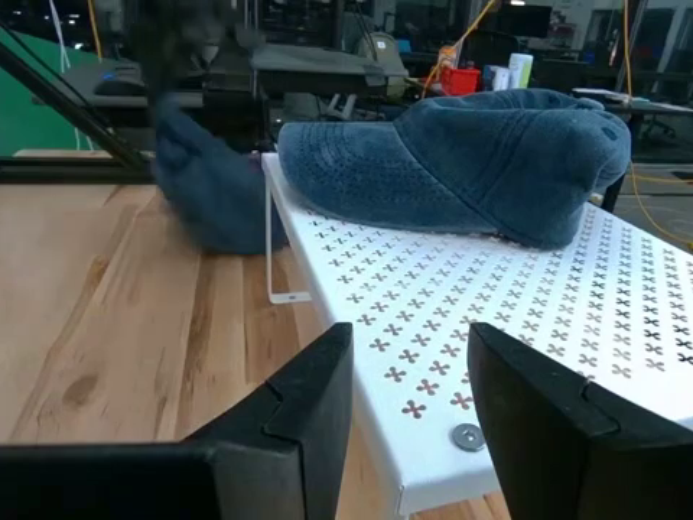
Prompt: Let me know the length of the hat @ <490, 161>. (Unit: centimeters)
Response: 18.9 cm

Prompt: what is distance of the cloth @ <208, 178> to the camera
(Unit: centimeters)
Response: 46.3 cm

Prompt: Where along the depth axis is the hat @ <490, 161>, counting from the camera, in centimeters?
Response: 25.2 cm

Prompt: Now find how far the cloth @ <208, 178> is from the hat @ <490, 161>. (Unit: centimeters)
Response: 30.9 cm

